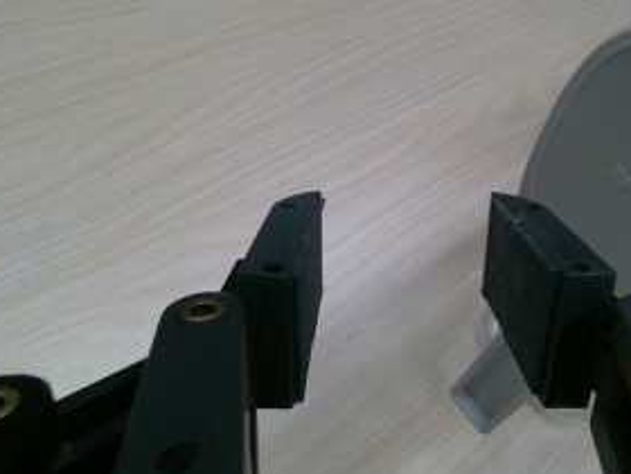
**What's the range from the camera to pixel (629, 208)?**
Seen from the camera, pixel (629, 208) lies at a depth of 109 millimeters.

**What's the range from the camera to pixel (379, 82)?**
Seen from the camera, pixel (379, 82) lies at a depth of 351 millimeters.

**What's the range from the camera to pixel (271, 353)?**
Seen from the camera, pixel (271, 353) lies at a depth of 85 millimeters.

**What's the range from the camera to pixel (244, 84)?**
Seen from the camera, pixel (244, 84) lies at a depth of 341 millimeters.

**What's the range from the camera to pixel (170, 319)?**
Seen from the camera, pixel (170, 319) lies at a depth of 76 millimeters.

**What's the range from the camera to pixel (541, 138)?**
Seen from the camera, pixel (541, 138) lies at a depth of 124 millimeters.

